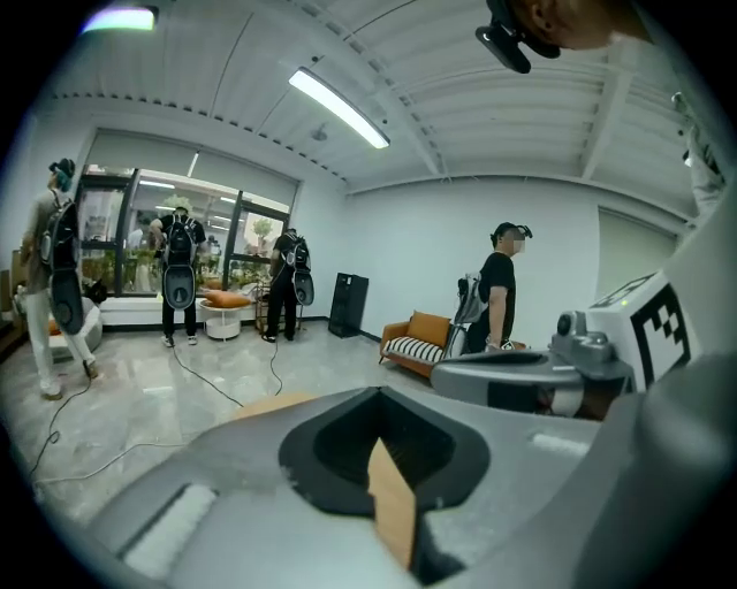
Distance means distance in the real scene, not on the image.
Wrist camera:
Question: How far would I have to move to get from pixel 433,443 to pixel 308,339 in a straight line? Roughly is fine.
Answer: 255 cm

Question: How far away from the viewer does pixel 308,339 sit? Roughly is fine.
Answer: 236 cm

Question: Distance of pixel 433,443 from the lens? Roughly is fine.
Answer: 7 cm

Question: Depth estimate for pixel 526,239, please. Roughly is fine.
Answer: 153 cm

Question: If you measured from the camera, would pixel 451,252 or pixel 313,275 be closer?
Answer: pixel 451,252

Question: What's the camera depth reading for pixel 230,234? Roughly is fine.
Answer: 205 cm

Question: What distance separates pixel 451,252 from pixel 313,275? Roughly is fine.
Answer: 235 cm

